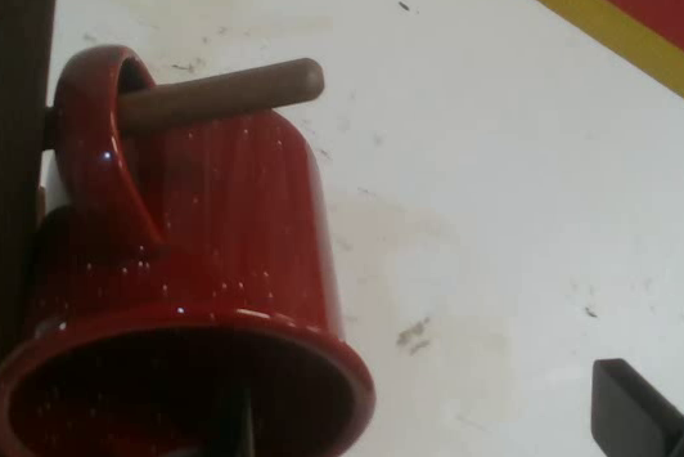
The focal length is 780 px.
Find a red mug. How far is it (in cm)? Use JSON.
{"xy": [181, 289], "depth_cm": 18.3}
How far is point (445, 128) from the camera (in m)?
0.450
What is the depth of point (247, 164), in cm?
22.1
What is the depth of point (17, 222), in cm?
18.6
